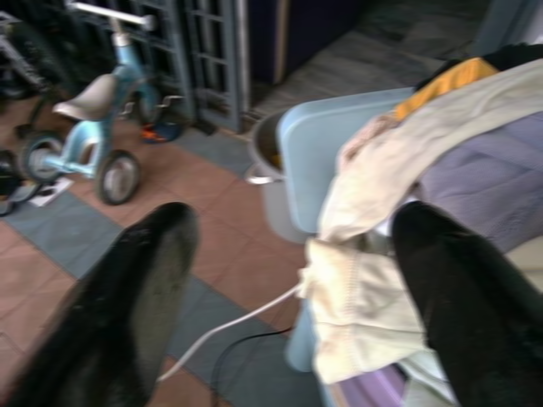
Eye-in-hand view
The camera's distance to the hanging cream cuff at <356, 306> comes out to 0.25 m.
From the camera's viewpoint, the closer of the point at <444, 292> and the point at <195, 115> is the point at <444, 292>.
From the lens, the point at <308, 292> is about 0.33 m away.
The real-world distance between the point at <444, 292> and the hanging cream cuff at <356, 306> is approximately 0.18 m.
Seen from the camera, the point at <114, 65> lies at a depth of 1.40 m.
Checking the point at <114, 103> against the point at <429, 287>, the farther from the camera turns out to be the point at <114, 103>.
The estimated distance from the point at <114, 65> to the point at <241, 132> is 0.60 m.
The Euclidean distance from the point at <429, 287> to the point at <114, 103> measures 1.22 m.
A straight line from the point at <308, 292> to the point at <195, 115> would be 1.14 m long.
